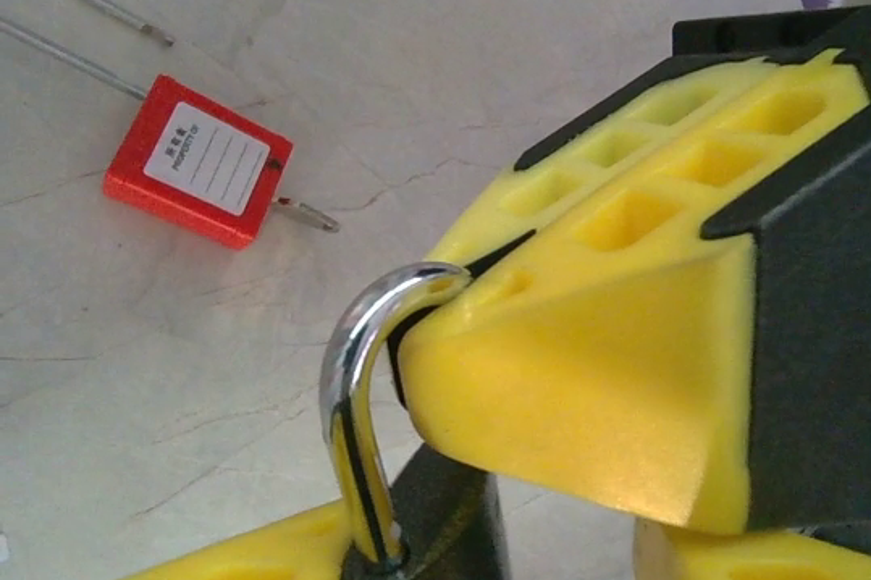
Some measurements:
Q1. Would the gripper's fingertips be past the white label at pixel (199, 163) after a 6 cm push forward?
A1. No.

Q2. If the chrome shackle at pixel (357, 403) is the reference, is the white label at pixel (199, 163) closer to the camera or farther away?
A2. Farther.

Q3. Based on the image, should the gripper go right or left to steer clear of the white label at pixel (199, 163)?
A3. Right.

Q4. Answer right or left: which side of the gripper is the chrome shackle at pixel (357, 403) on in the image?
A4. Left.

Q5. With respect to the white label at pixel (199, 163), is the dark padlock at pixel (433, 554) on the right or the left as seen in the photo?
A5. Right.

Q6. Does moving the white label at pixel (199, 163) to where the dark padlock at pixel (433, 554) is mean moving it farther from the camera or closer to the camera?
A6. Closer.

